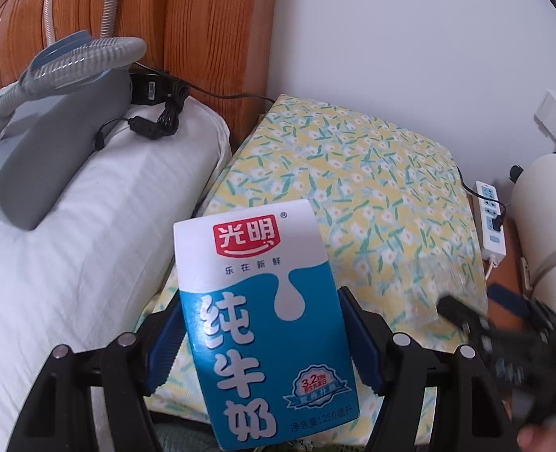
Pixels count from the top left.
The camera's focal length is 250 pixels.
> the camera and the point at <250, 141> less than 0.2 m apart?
no
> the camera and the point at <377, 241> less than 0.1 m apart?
no
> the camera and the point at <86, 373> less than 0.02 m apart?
no
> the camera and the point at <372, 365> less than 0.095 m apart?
yes
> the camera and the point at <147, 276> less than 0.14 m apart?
no
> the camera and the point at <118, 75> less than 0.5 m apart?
yes
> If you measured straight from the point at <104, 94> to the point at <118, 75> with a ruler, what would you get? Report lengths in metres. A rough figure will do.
approx. 0.04 m
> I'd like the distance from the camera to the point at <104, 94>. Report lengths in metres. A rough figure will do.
approx. 0.22 m
